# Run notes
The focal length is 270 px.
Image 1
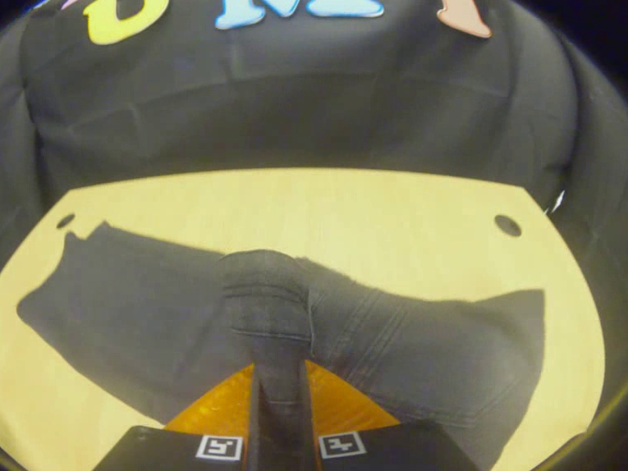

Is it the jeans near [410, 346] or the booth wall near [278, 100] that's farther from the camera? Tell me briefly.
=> The booth wall, I'd say.
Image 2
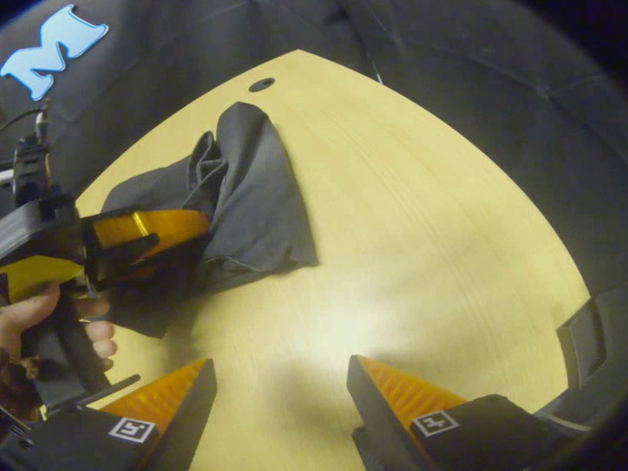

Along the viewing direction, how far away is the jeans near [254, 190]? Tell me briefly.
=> The depth is 0.261 m.
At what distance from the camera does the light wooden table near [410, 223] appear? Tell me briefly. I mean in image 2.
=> It's about 0.219 m away.
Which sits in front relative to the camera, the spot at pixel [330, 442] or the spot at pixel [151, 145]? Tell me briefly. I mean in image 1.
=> Looks like the spot at pixel [330, 442].
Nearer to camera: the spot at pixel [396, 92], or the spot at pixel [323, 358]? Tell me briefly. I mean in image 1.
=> The closer one is the spot at pixel [323, 358].
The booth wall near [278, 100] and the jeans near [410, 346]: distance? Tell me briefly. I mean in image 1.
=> Straight line: 0.427 m.
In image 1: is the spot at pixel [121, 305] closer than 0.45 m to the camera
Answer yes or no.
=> yes
